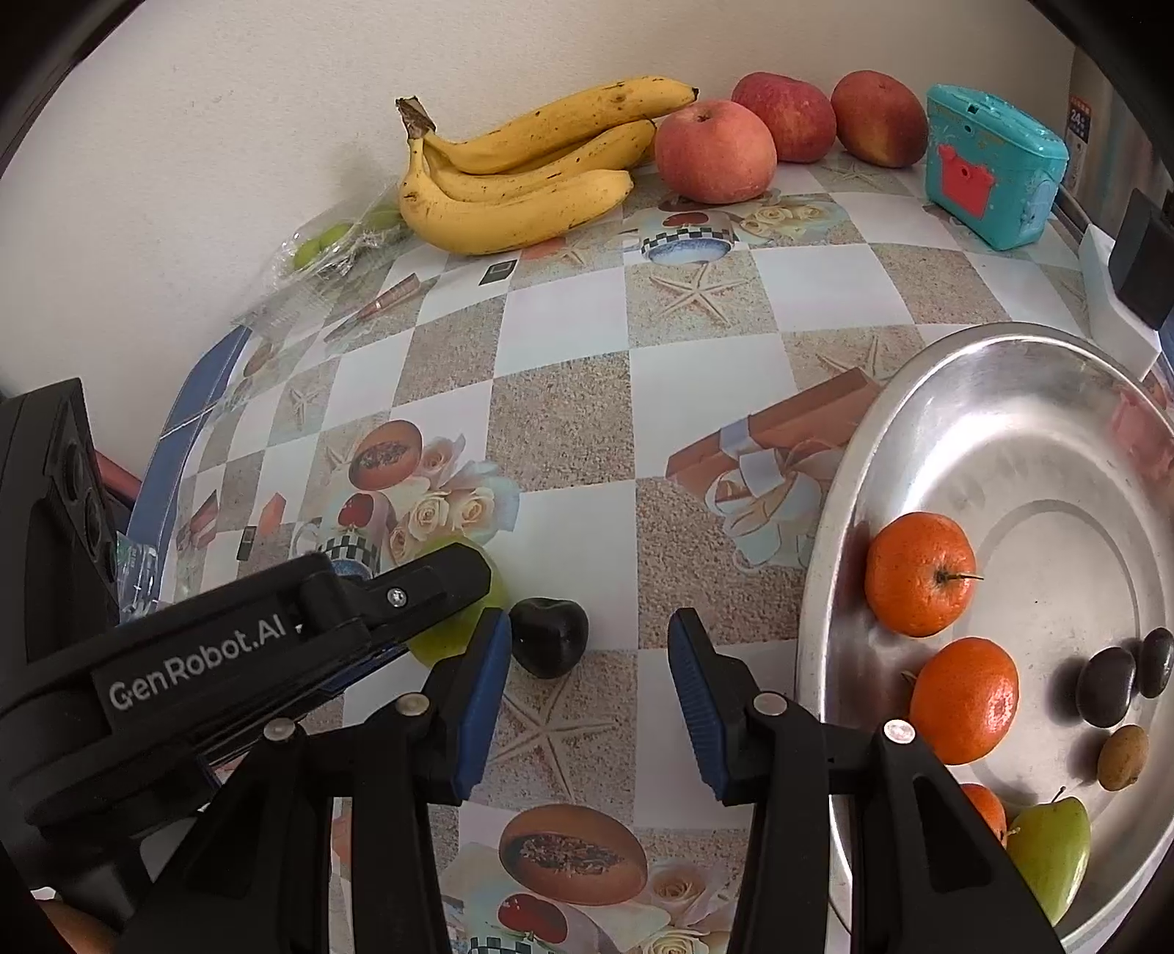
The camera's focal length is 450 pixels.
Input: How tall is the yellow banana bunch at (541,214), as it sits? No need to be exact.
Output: 5 cm
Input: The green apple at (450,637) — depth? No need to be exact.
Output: 14 cm
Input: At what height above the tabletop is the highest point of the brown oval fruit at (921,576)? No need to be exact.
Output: 3 cm
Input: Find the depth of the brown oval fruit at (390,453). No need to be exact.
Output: 22 cm
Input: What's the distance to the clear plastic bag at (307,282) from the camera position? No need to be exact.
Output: 27 cm
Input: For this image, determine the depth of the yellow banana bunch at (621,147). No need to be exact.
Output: 23 cm
